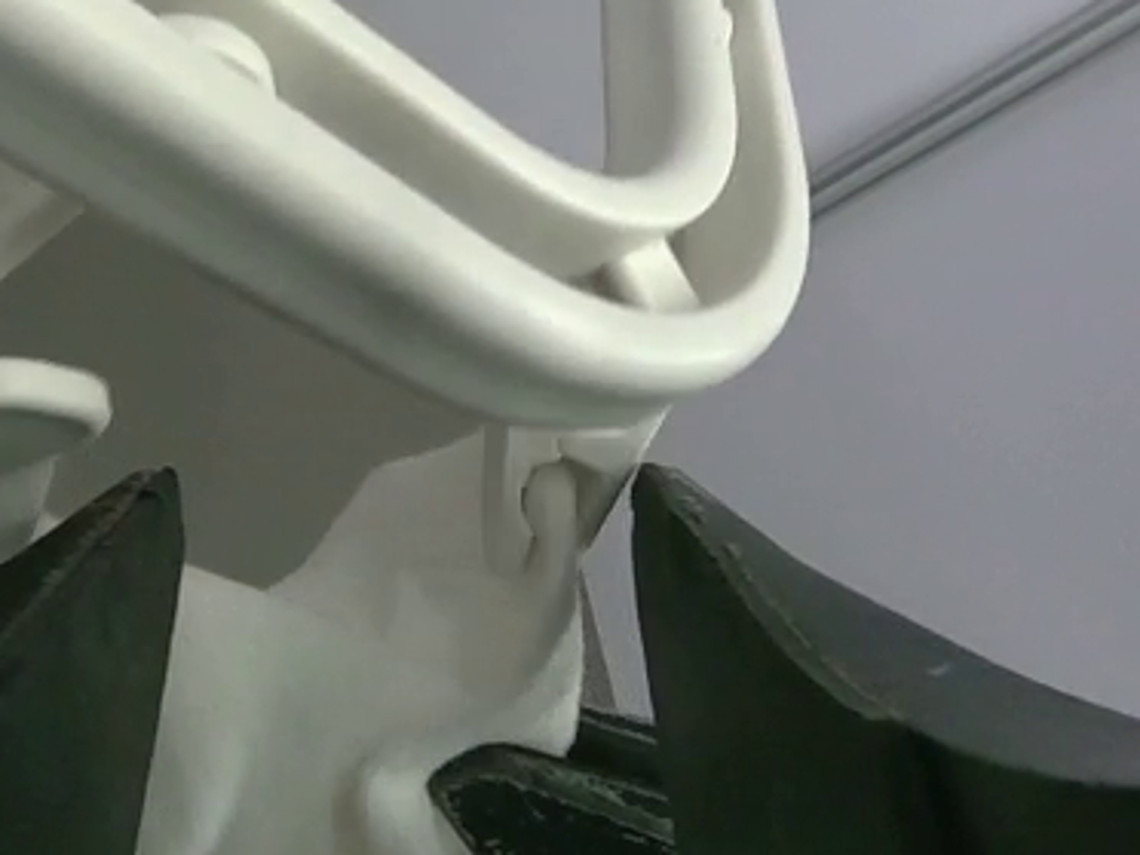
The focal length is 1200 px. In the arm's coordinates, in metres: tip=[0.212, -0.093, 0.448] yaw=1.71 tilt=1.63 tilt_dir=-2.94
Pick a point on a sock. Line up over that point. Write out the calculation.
Sock: at (317, 773)
Spot straight below the gripper: below the image
Offset right in the image ≈ 0.024 m
Offset up in the image ≈ -0.015 m (measured in the arm's xy plane; from this camera angle, the point appears above the landing spot)
Image right, in the arm's axes = (cos(yaw), sin(yaw)) = (cos(1.71), sin(1.71)) = (-0.139, 0.990)
Image up, in the arm's axes = (-sin(yaw), cos(yaw)) = (-0.990, -0.139)
Move = offset right * image right + offset up * image up = 0.024 * (-0.139, 0.990) + (-0.015) * (-0.990, -0.139) = (0.012, 0.026) m
Goal = tip + move = (0.212, -0.093) + (0.012, 0.026) = (0.224, -0.067) m
Distance to move = sqrt(0.012^2 + 0.026^2) = 0.029 m
Lined up before moving (within 0.02 m)? 0.029 >= 0.02, so no
